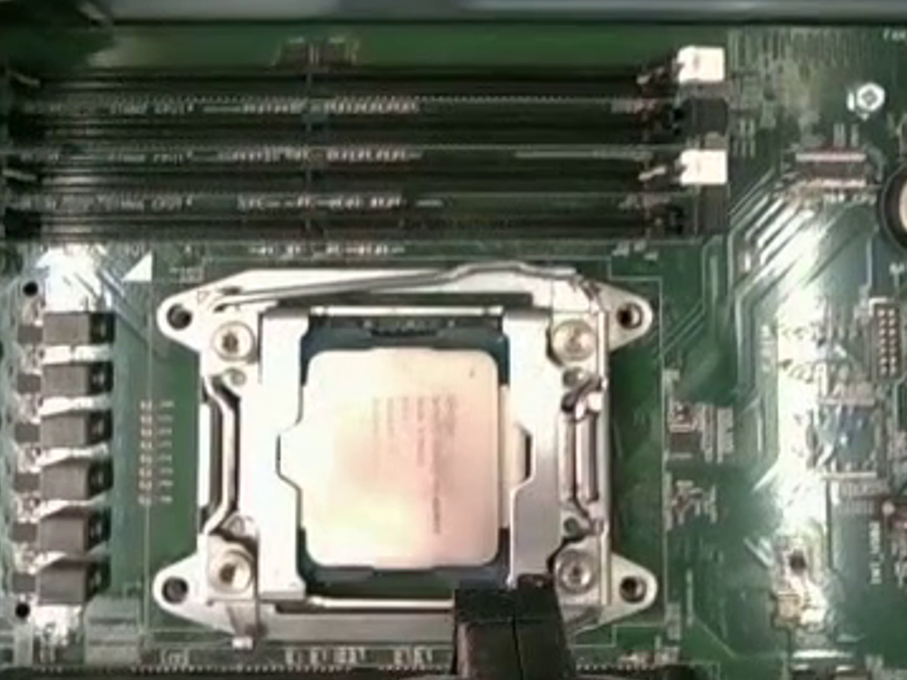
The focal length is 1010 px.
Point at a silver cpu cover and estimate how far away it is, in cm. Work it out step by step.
Position in the image: (400, 446)
Opposite edges: (200, 457), (607, 449)
Apparent size = sqrt((607 - 200)**2 + (457 - 449)**2) = 407 px
Real size ~ 8.2 cm
Distance from the camera = focal length * real size / apparent size = 1010 * 8.2 / 407 = 20.3 cm
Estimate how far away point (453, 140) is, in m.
0.211
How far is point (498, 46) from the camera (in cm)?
21.3
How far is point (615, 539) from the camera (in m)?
0.207
